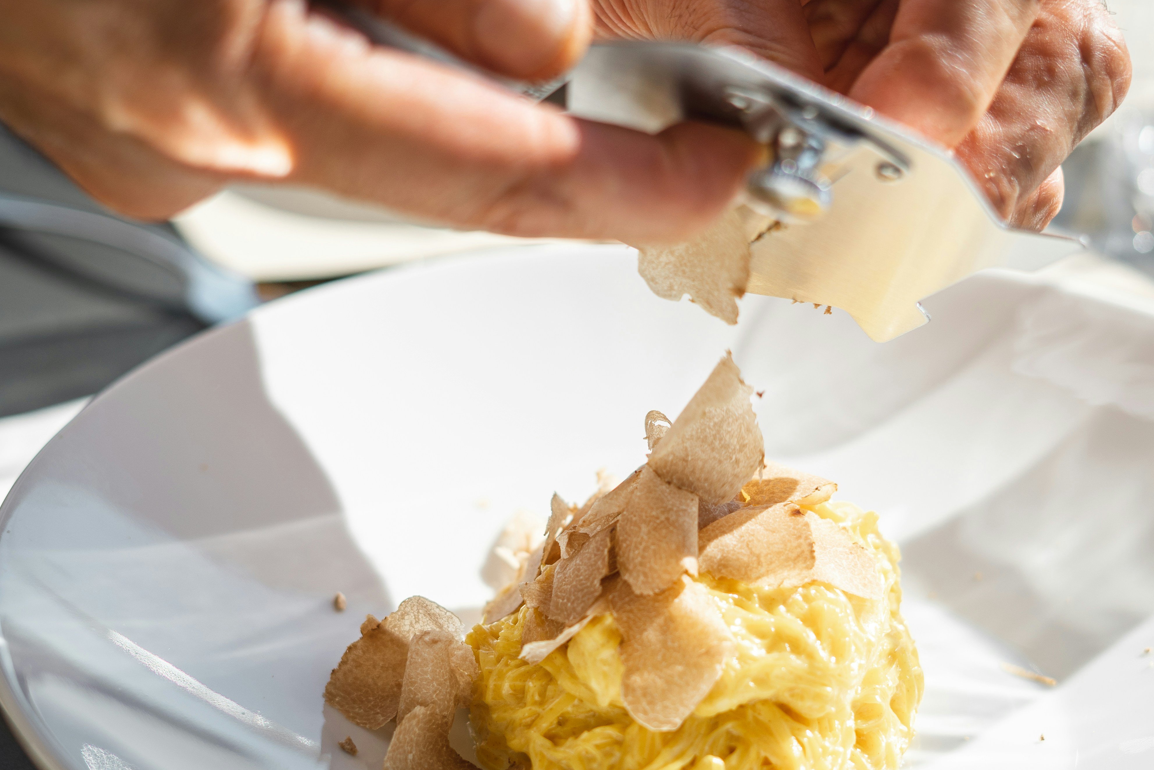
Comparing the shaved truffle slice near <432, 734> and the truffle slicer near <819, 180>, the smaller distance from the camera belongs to the truffle slicer.
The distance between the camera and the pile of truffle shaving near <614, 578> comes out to 271 mm.
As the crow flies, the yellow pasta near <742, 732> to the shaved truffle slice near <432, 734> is 55 mm.
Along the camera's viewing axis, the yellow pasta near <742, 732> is 275 mm out.
